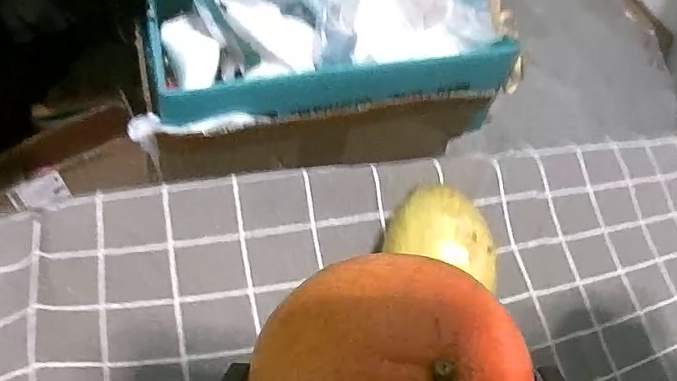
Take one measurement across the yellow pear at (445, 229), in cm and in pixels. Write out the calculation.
Physical span ≈ 5.3 cm
Opposite edges: (395, 210), (494, 248)
Span in the image = √((494 − 395)² + (248 − 210)²) = 106 px
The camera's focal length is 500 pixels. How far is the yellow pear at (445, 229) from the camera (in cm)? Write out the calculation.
Depth = focal length × physical span / span in the image = 500 × 5.3 / 106 = 25.0 cm
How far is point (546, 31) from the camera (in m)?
1.244
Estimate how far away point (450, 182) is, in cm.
30.7
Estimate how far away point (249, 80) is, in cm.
37.5
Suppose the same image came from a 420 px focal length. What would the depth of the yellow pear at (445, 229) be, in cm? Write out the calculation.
Depth = focal length × physical span / span in the image = 420 × 5.3 / 106 = 21.0 cm
